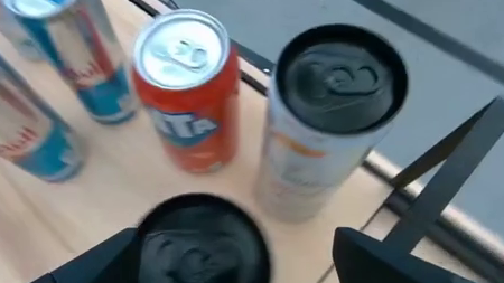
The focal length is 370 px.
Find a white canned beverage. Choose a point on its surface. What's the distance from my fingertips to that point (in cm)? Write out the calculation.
Where the fingertips would meet: at (240, 240), depth ≈ 10.9 cm
White canned beverage: at (339, 79), depth ≈ 15.2 cm
Ahead = object depth - fingertip depth = 15.2 - 10.9 = 4.3 cm
Right of the fingertips ≈ 4.6 cm
Down from the fingertips ≈ -6.0 cm
Total distance = √(ahead² + right² + down²) = √(4.3² + 4.6² + (-6.0)²) = 8.7 cm
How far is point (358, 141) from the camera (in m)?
0.15
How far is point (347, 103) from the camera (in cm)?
14.9
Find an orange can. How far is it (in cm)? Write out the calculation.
Pixel: (185, 59)
Edges: (137, 91), (238, 91)
Size in pixels = 238 - 137 = 101 px
Real size ≈ 5.9 cm
Distance = focal length × real size / size in pixels = 370 × 5.9 / 101 = 21.6 cm
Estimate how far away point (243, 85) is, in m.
0.34
